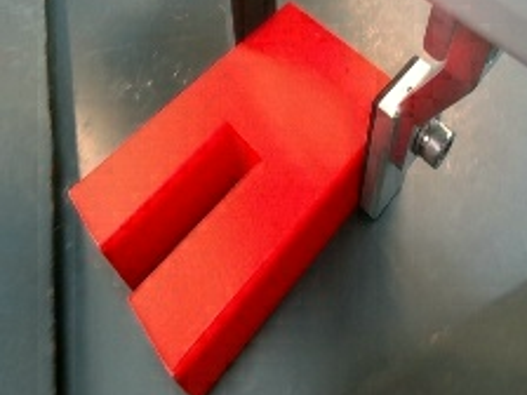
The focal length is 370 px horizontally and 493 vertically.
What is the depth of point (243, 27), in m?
0.160
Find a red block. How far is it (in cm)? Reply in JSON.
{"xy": [259, 208], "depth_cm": 12.0}
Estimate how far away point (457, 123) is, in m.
0.152
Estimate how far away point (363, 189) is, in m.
0.136
